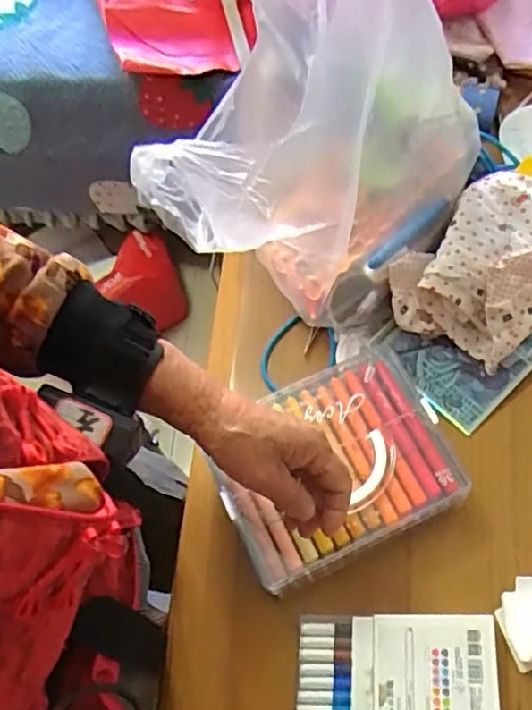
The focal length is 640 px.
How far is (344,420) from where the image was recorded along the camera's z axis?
0.577 metres

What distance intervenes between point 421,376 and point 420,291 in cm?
8.6

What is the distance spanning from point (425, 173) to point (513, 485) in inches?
11.97

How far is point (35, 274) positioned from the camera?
42.2 centimetres

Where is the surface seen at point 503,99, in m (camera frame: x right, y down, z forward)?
(0.299, -0.312, 0.807)

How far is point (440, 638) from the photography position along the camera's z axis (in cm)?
49.0

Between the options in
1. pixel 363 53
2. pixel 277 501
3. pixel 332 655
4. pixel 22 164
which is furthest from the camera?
pixel 22 164

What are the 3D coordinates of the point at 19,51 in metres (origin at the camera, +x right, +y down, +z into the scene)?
(-0.451, -0.558, 1.350)

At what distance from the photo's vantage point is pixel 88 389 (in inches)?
17.37

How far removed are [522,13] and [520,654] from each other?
76.2 cm

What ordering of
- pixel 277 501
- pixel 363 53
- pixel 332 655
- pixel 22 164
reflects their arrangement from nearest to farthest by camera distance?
1. pixel 277 501
2. pixel 332 655
3. pixel 363 53
4. pixel 22 164

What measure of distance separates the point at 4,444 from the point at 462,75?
72.9 cm

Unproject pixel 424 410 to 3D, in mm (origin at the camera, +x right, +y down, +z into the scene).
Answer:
(148, 53, 576)

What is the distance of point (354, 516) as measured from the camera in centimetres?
52.7

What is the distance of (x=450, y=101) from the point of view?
58.7 centimetres

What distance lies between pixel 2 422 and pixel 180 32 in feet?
3.682

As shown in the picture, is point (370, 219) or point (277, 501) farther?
point (370, 219)

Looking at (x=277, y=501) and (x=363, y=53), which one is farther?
(x=363, y=53)

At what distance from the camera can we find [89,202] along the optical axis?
4.996 feet

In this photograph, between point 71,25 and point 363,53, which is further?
point 71,25

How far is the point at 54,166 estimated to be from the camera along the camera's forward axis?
57.65 inches

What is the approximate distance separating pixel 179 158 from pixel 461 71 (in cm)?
47.2

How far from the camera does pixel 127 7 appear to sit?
127.1 cm
